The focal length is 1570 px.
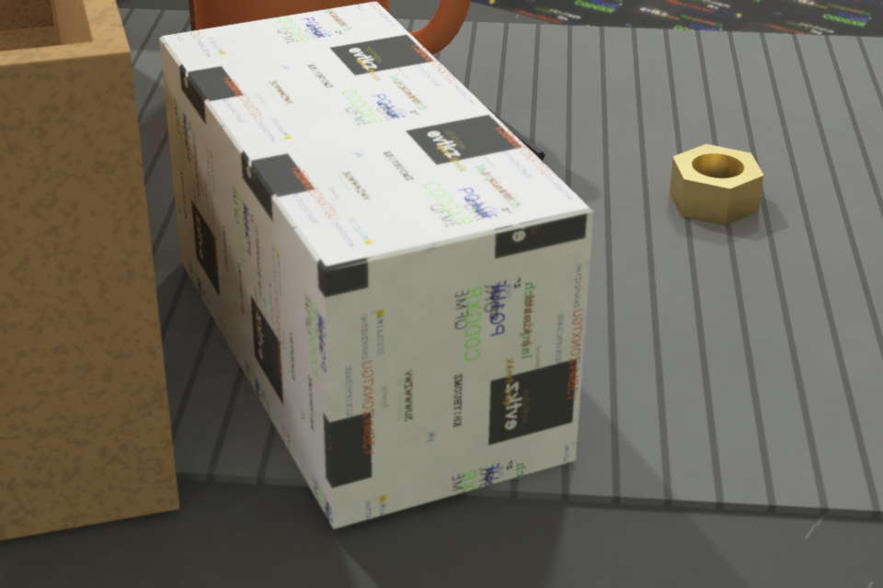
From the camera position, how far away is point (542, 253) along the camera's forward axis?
13.96 inches

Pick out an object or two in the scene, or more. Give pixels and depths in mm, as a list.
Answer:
- nut (716, 184): 488 mm

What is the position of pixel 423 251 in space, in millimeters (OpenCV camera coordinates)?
(-4, -9, 340)

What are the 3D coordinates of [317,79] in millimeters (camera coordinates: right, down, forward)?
(-32, -56, 409)

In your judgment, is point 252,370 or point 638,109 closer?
point 252,370

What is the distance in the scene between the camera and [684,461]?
1.298 ft

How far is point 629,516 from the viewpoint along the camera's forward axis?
0.38 m

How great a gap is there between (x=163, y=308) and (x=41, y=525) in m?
0.10

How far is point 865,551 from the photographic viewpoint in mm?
372

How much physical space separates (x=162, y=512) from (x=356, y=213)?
9.1 centimetres

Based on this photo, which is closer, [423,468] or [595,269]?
[423,468]

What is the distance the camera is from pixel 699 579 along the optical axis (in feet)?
1.19

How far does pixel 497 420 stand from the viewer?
1.233 ft

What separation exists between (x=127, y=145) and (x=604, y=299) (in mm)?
178

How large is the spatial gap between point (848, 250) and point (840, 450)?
101mm

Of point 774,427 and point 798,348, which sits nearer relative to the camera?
point 774,427

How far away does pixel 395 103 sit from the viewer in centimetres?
39.8

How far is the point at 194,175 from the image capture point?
428 millimetres
